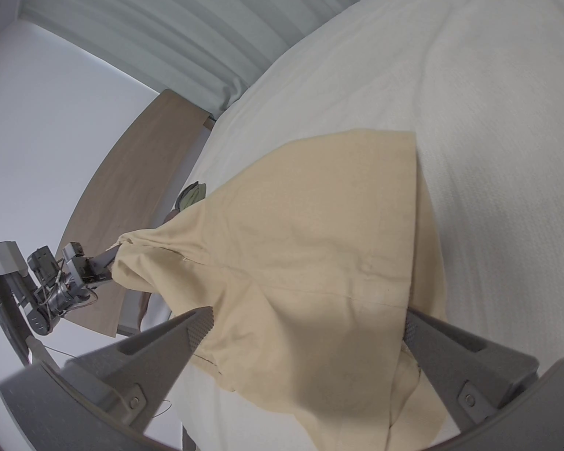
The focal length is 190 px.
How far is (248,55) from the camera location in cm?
87.5

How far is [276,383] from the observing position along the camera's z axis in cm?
10.4

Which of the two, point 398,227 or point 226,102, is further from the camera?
point 226,102

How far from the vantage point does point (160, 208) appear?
0.980 meters

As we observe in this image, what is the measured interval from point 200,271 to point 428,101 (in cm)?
30.0

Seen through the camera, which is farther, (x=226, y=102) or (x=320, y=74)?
(x=226, y=102)

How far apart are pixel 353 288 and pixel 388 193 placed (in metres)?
0.053

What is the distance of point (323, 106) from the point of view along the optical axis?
0.780ft

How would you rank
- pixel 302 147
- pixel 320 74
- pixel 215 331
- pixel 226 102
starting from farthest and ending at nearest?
pixel 226 102
pixel 320 74
pixel 215 331
pixel 302 147

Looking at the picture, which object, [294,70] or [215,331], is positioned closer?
[215,331]

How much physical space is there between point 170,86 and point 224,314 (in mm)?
1499

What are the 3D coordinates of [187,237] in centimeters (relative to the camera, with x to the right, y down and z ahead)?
(-14.0, 1.8, 26.8)

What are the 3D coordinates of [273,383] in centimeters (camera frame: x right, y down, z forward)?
(-0.8, 10.5, 10.6)

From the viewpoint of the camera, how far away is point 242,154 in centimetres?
42.1

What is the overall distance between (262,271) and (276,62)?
46.30 inches

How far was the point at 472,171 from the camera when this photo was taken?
7.7cm

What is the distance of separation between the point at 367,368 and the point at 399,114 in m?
0.184

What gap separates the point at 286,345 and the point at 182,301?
5.45 inches

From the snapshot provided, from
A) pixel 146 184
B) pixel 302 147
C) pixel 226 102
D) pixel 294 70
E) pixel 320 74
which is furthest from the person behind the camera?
pixel 226 102

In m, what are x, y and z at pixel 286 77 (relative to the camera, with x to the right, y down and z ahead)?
(0.006, -0.442, 0.478)

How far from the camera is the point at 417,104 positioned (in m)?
0.117

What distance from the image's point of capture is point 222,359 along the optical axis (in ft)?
0.483

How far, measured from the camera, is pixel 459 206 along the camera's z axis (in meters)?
0.080
